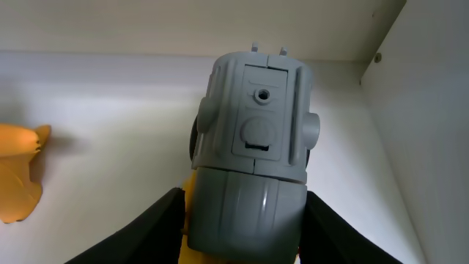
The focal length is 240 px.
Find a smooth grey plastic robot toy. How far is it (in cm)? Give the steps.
Position in the image: (258, 125)
Opposite edges: (197, 143), (305, 162)
Size in pixels = sqrt((305 - 197)^2 + (162 - 143)^2) = 110 px
True size: about 4.2 cm
Depth = focal length * true size / size in pixels = 240 * 4.2 / 110 = 9.2 cm
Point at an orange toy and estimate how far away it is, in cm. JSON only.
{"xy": [22, 140], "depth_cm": 12.1}
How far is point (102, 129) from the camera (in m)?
0.19
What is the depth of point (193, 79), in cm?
22.8
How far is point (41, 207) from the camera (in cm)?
15.7
